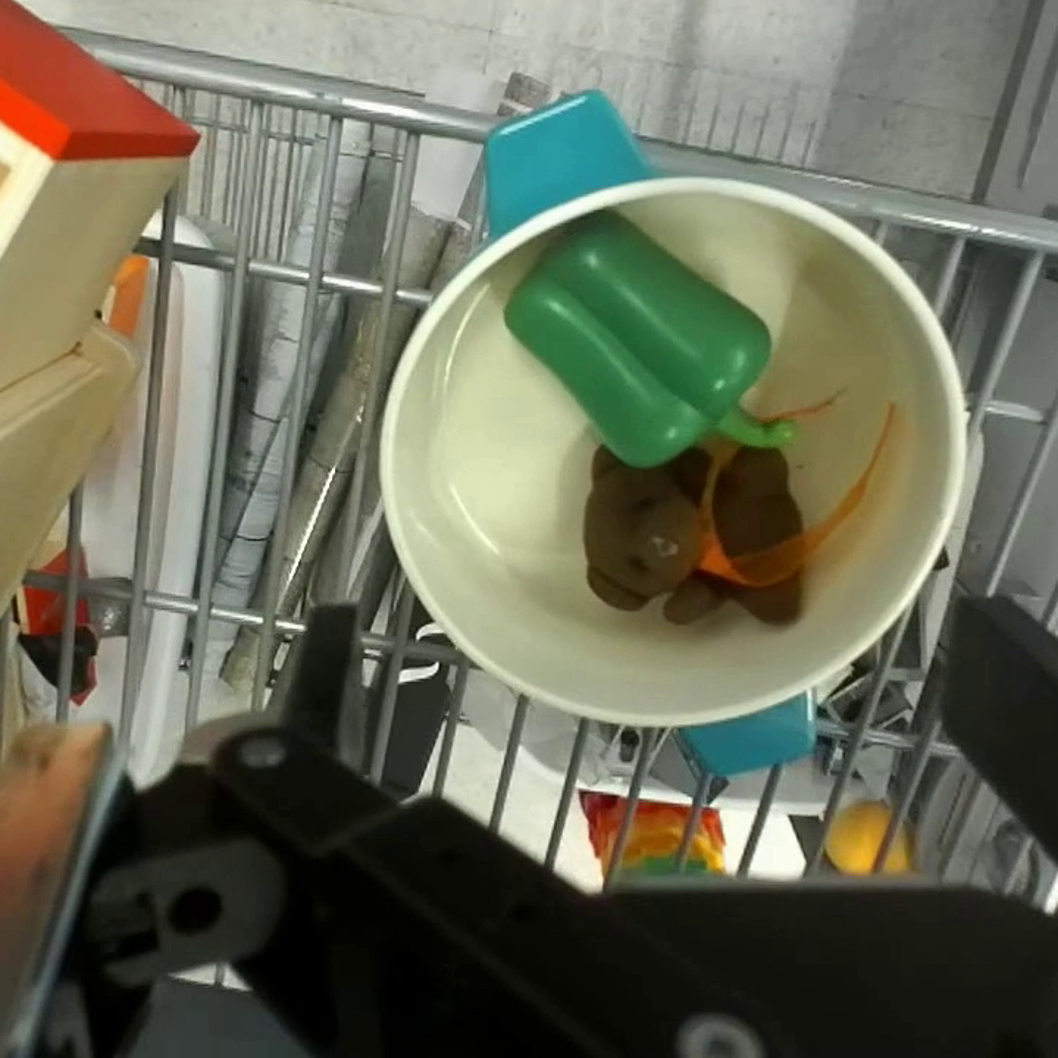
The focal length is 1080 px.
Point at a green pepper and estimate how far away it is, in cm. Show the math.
Pixel: (647, 340)
Edges: (598, 432), (713, 285)
Apparent span = sqrt((713 - 598)**2 + (432 - 285)**2) = 187 px
True span ~ 4.2 cm
Distance from the camera = focal length * true span / apparent span = 1080 * 4.2 / 187 = 24.3 cm
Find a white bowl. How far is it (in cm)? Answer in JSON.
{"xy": [490, 438], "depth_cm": 25.9}
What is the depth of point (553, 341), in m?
0.244
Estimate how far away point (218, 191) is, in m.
0.891
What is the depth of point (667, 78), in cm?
90.3
